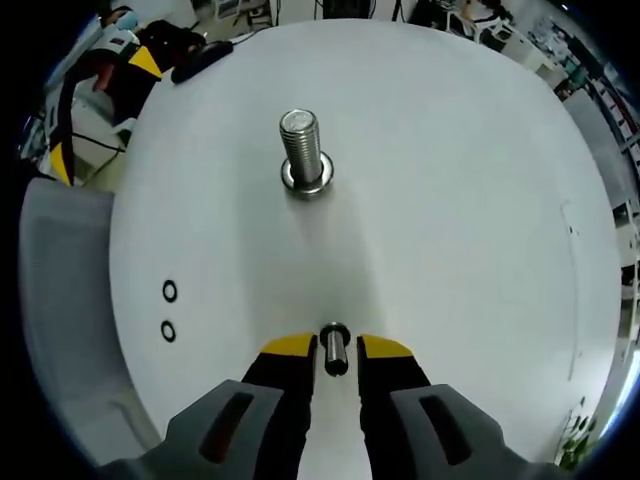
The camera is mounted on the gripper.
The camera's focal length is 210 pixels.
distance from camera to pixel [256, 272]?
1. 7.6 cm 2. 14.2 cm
2
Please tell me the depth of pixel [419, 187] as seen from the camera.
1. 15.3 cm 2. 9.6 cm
1
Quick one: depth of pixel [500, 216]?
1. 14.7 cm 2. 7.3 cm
1
